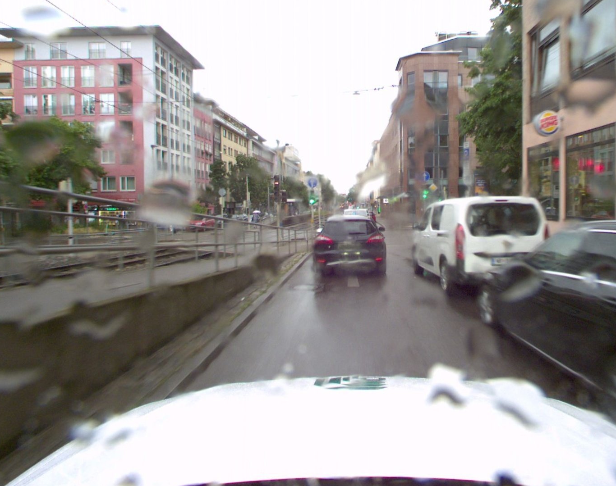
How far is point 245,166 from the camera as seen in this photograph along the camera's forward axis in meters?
73.1

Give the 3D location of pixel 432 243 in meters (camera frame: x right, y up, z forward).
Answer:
(2.57, 0.01, 8.81)

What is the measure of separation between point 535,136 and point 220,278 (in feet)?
34.3

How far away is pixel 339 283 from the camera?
33.1ft

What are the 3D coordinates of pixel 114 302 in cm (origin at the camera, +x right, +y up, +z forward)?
(-166, -49, 400)

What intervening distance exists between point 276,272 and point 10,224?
6.04 meters

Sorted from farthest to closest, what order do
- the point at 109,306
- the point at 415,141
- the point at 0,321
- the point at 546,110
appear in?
the point at 415,141, the point at 546,110, the point at 109,306, the point at 0,321

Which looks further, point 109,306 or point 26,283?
point 26,283

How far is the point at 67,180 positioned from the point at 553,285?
18959mm

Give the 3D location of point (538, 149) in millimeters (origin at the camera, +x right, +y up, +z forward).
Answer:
(7178, 2892, 12901)

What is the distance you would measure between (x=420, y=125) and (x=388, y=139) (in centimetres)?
1919

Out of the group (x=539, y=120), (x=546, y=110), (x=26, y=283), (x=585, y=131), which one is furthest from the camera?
(x=546, y=110)

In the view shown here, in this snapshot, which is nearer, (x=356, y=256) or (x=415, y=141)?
(x=356, y=256)

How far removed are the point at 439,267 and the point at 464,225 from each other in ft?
4.50

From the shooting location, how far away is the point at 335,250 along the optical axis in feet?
33.0

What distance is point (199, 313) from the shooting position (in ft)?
20.1

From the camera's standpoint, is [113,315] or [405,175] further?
[405,175]

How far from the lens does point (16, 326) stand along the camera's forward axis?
2941mm

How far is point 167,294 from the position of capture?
16.7ft

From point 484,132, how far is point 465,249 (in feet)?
66.4

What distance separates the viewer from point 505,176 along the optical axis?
1417 inches

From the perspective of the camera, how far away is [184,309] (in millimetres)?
5523

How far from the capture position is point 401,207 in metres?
49.3
